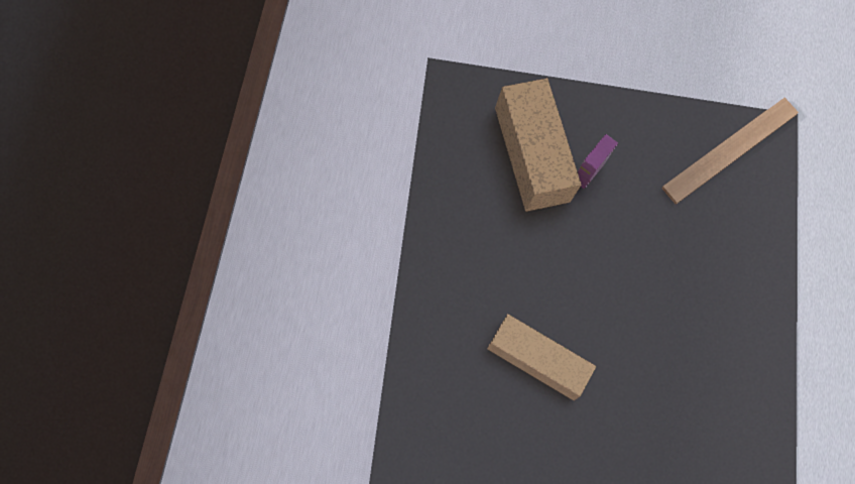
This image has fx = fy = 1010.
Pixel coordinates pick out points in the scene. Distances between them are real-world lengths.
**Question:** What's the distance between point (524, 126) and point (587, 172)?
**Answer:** 8.0 cm

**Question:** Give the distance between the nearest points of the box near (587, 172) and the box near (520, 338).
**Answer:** 17.0 cm

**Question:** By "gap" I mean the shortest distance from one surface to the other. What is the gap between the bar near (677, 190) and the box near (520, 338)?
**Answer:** 20.8 cm

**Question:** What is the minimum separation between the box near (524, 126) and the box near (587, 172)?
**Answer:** 0.9 cm

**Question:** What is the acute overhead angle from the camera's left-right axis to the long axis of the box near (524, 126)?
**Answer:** 76 deg

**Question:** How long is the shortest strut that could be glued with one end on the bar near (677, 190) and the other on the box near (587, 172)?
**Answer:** 6.6 cm

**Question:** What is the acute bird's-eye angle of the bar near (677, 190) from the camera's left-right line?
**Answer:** 37 deg

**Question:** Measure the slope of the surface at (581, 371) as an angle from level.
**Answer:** 0 deg

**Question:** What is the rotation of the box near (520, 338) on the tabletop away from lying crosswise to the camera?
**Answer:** 31 deg

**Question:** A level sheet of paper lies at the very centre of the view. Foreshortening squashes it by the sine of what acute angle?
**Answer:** 71 deg

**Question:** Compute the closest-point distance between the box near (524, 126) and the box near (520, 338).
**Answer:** 12.0 cm

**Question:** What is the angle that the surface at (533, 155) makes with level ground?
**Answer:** 0 deg

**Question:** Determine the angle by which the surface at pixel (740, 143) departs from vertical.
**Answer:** 90 deg

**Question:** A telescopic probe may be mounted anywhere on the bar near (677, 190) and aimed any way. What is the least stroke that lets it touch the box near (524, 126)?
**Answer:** 10.2 cm

